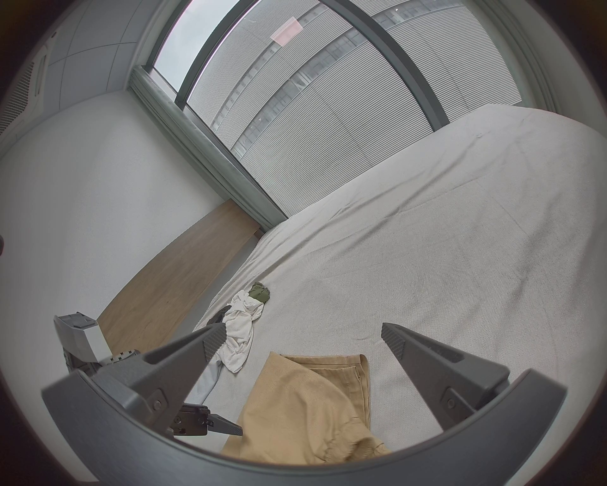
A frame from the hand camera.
the surface at column 310, row 151 depth value (mm):
1076
range to the surface at column 270, row 304 (mm):
497
distance from camera to the surface at column 414, row 287 (mm):
225
the surface at column 452, row 278 distance from lens (mm):
184
